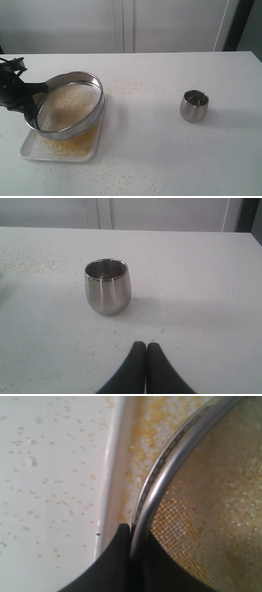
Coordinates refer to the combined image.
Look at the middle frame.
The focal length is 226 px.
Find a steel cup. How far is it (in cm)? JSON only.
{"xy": [107, 287], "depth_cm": 35.2}
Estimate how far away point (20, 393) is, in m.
0.28
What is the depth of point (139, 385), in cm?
7.9
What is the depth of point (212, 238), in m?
0.65
